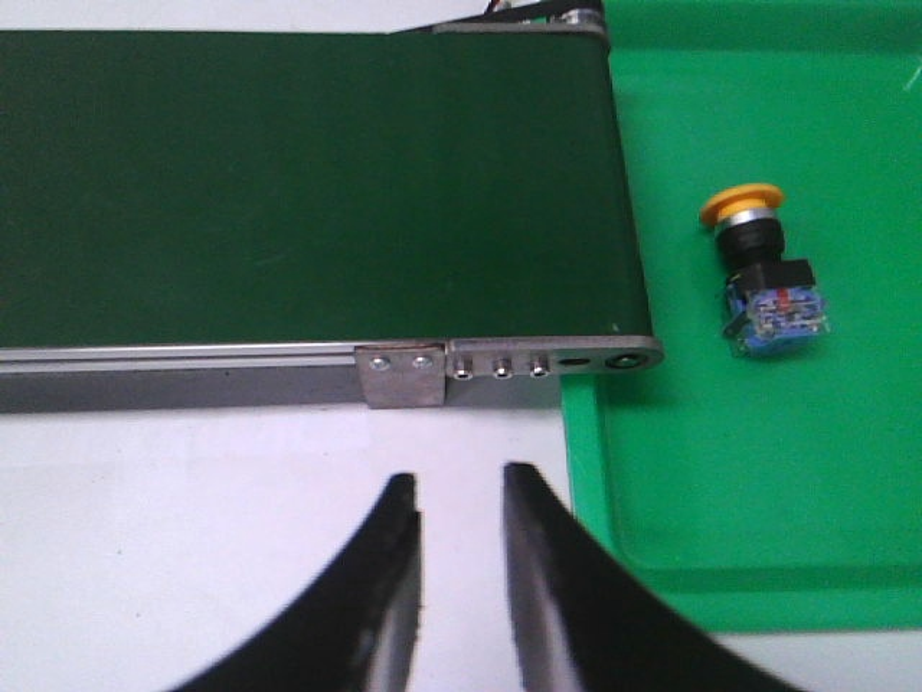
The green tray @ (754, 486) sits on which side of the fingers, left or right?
right
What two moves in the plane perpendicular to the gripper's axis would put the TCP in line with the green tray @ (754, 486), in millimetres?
right 123; down 99
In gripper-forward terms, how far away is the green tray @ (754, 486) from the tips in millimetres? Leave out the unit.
165
